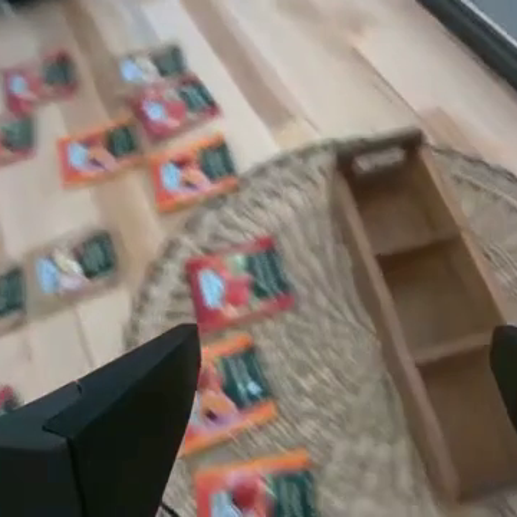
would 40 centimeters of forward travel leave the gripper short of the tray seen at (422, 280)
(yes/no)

no

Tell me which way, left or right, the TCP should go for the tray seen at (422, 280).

right

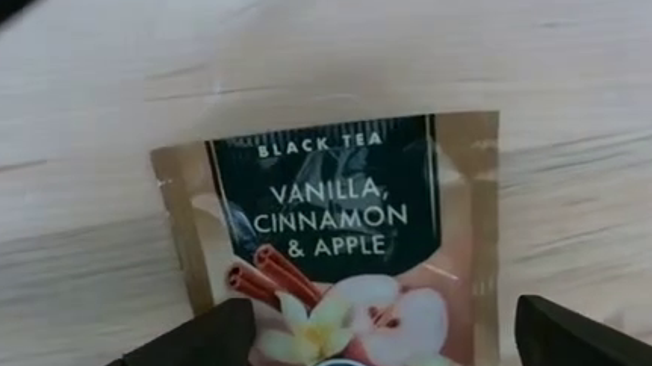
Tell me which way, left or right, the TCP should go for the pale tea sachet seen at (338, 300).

left

